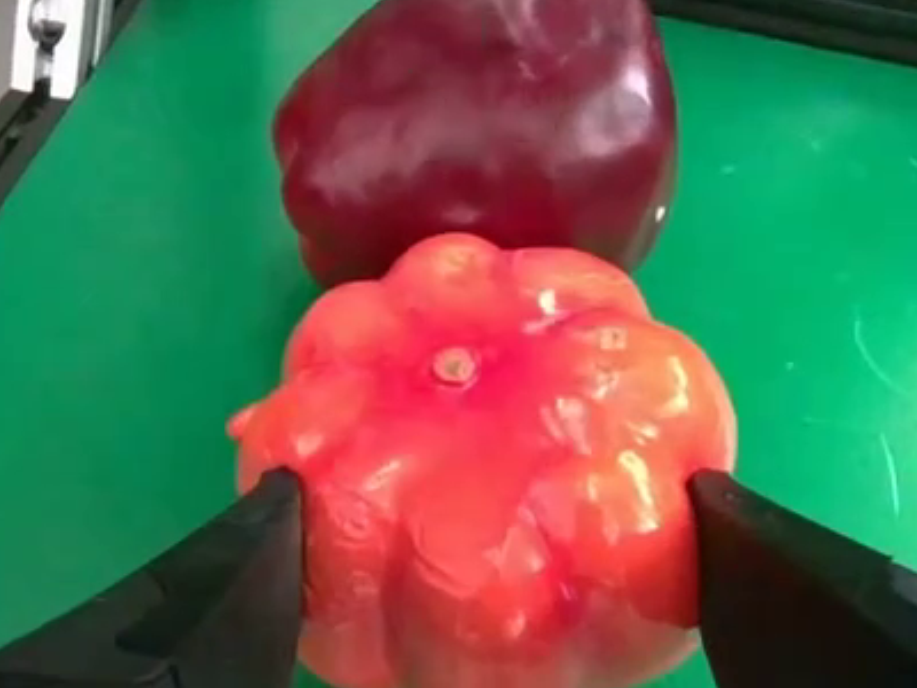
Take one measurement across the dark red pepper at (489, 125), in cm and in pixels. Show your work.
True span ≈ 8.0 cm
Opposite edges: (273, 137), (674, 115)
Span in the image = sqrt((674 - 273)^2 + (137 - 115)^2) = 402 px
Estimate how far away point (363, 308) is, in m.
0.110
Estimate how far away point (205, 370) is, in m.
0.172
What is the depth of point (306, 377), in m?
0.105
